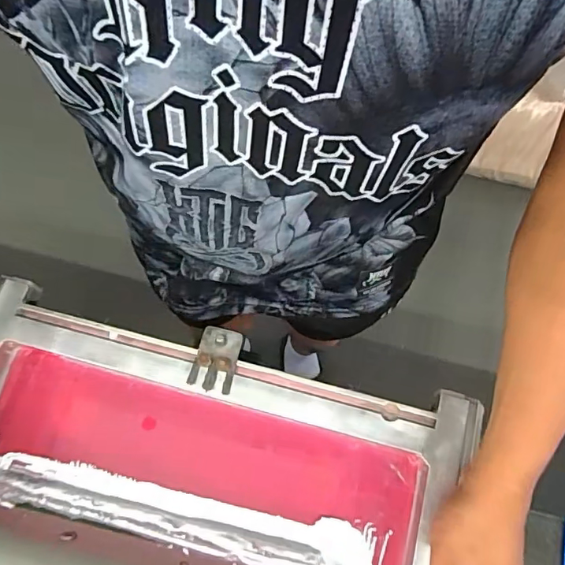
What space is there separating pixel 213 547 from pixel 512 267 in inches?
12.58

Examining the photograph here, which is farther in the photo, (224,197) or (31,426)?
(31,426)

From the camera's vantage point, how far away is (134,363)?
44.8 centimetres

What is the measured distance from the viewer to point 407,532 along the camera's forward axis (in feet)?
1.380

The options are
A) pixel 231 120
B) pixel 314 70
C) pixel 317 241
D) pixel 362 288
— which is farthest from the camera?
pixel 362 288

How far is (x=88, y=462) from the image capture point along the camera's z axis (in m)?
0.433

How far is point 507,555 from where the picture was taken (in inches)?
13.48

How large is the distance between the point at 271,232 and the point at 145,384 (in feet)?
0.741

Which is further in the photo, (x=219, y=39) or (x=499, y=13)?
(x=219, y=39)

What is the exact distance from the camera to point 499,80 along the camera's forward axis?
0.202m

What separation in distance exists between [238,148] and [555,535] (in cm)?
43.0

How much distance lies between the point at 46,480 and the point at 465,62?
451 millimetres

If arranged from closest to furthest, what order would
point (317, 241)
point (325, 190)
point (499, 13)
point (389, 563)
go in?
point (499, 13)
point (325, 190)
point (317, 241)
point (389, 563)

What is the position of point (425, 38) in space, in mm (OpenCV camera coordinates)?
(52, -89, 181)

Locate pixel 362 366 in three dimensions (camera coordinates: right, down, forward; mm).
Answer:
(220, 236, 1348)

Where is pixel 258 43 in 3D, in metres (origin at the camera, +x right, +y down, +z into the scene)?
(-0.010, -0.098, 0.203)

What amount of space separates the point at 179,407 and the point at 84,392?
9.3cm

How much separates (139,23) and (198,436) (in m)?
0.354

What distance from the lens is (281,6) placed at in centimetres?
18.5

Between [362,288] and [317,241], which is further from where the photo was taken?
[362,288]

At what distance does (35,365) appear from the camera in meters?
0.470

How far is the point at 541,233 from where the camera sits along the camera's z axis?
344 millimetres

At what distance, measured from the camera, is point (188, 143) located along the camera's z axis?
0.868ft
